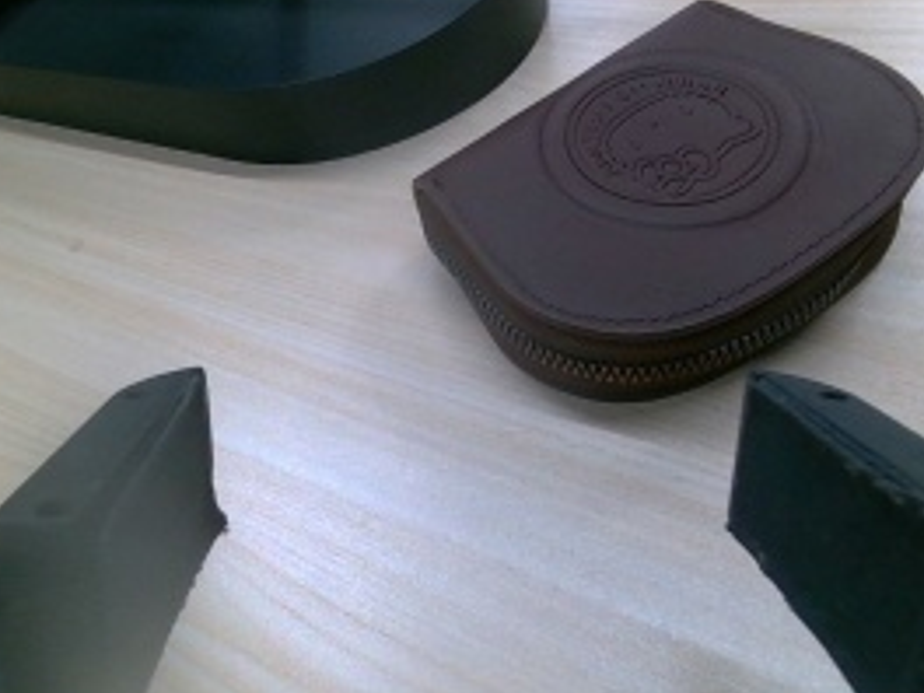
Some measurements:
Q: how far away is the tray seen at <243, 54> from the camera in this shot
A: 30.3 cm
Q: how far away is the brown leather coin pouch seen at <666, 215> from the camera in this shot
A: 16.5 cm
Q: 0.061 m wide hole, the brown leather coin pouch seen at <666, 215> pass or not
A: no
